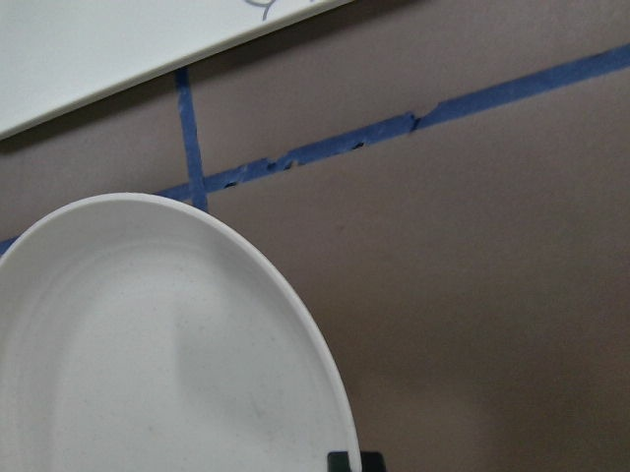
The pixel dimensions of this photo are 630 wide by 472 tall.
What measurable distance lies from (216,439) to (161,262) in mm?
75

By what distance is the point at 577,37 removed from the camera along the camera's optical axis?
193 mm

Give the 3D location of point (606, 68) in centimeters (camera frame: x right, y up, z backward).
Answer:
(11.9, 6.8, -18.6)

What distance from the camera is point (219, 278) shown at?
0.589 feet

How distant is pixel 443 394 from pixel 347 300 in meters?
0.06

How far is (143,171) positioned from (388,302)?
6.48 inches

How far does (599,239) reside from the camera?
18.2 centimetres

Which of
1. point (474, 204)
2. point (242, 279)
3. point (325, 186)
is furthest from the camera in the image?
point (325, 186)

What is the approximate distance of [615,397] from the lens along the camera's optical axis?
0.576 ft

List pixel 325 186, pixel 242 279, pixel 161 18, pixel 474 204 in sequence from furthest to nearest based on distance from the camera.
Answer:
pixel 161 18 > pixel 325 186 > pixel 474 204 > pixel 242 279

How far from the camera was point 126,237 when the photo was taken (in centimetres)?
18.6

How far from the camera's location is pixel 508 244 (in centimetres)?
19.5

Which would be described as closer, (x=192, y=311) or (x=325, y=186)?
(x=192, y=311)

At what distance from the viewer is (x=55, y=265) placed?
0.20 metres

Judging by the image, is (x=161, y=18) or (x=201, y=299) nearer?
(x=201, y=299)

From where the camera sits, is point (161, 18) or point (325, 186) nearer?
point (325, 186)

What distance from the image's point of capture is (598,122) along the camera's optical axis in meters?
0.18

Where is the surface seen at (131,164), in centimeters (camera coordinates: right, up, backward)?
(-11.2, 4.2, -27.6)

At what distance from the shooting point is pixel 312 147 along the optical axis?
0.758ft

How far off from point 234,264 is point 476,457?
5.14 inches

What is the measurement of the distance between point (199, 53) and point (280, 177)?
3.44 inches

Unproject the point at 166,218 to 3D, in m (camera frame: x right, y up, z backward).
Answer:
(-0.058, 0.006, -0.176)

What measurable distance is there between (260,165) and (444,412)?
0.15 m
